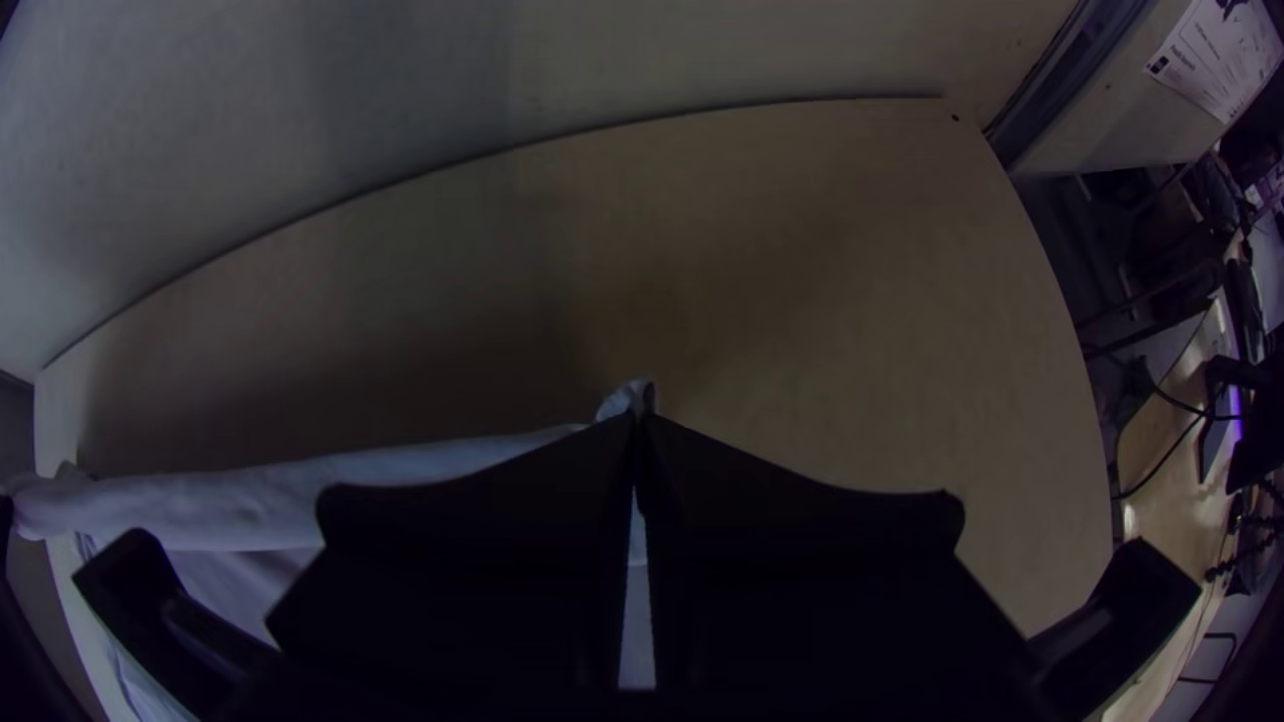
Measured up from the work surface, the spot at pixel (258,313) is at 0.0 in.
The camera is 7.7 in above the work surface.
